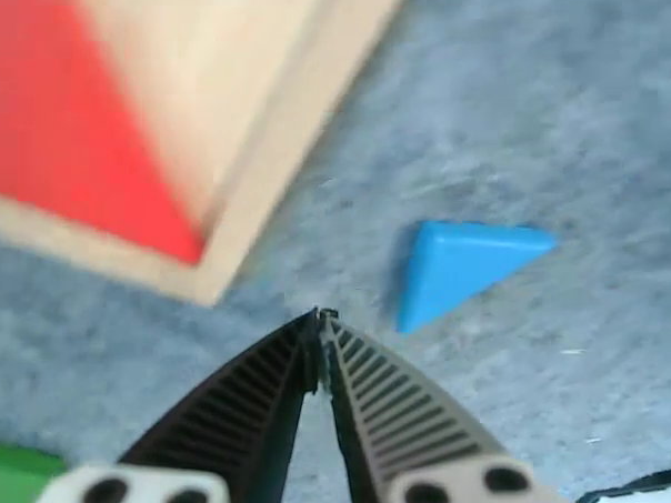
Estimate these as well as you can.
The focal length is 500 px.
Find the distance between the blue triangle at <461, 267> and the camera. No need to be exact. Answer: 13 cm.
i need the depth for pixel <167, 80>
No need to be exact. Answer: 10 cm.
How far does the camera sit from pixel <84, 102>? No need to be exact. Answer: 10 cm.
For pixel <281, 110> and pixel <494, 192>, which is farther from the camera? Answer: Pixel <494, 192>.
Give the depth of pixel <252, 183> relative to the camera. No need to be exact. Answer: 11 cm.
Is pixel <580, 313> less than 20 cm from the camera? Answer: Yes.
